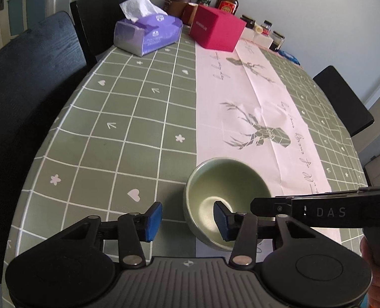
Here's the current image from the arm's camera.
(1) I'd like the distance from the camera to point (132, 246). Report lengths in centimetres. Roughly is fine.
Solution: 7 cm.
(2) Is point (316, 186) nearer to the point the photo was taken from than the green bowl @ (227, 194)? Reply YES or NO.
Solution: NO.
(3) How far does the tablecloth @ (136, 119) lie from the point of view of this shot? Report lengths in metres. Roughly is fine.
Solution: 0.26 m.
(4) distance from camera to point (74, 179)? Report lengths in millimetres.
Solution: 188 mm.
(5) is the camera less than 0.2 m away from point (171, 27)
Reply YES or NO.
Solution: NO.
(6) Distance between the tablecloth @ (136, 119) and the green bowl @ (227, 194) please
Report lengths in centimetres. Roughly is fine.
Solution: 16 cm.
